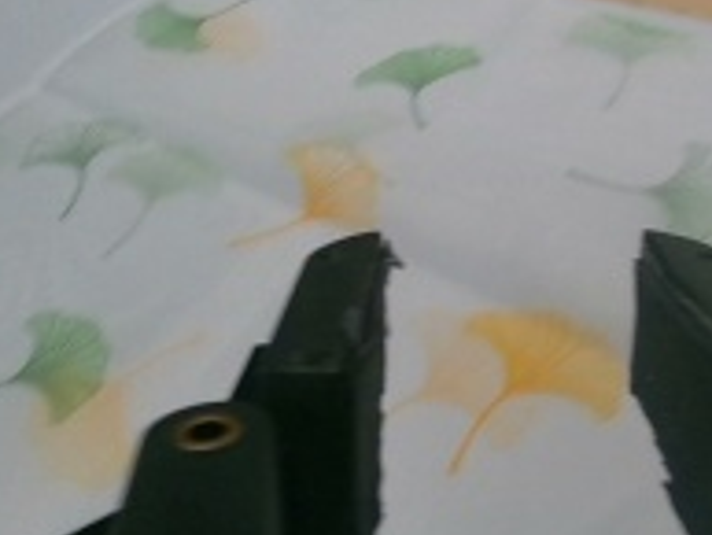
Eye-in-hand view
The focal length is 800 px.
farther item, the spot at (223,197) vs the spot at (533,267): spot at (223,197)
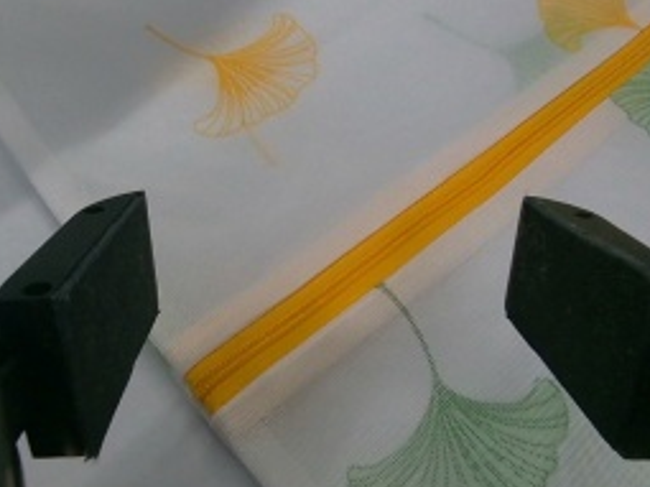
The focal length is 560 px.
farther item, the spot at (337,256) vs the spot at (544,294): spot at (337,256)
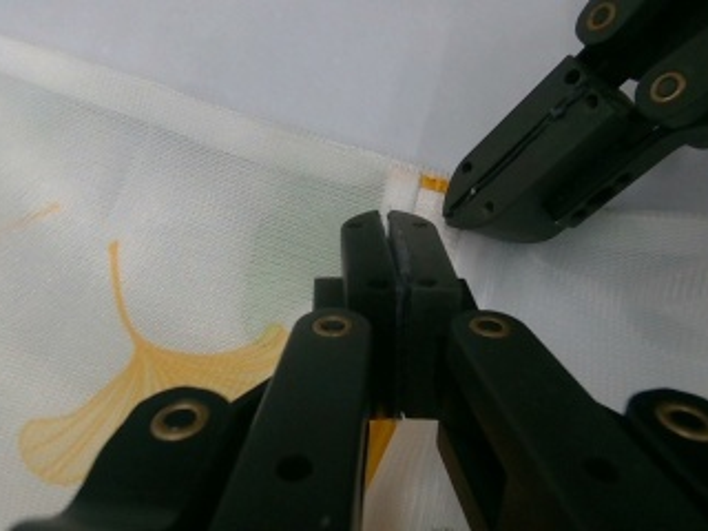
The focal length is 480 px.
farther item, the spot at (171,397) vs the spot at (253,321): spot at (253,321)
